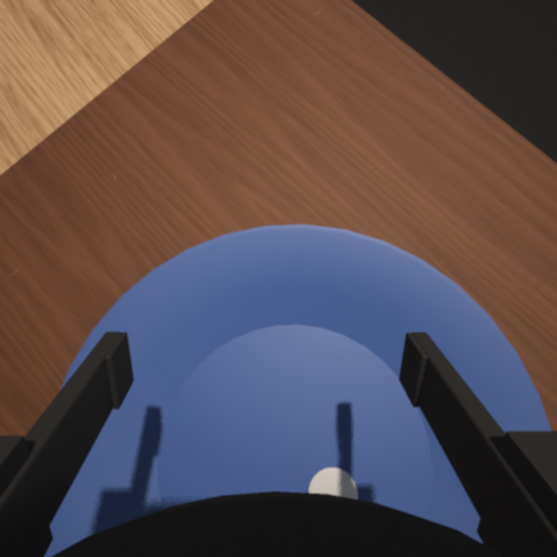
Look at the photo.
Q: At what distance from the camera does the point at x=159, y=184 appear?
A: Depth: 24.1 centimetres.
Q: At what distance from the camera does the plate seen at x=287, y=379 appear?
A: Depth: 21.0 centimetres.
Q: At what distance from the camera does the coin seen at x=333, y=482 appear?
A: Depth: 19.6 centimetres.
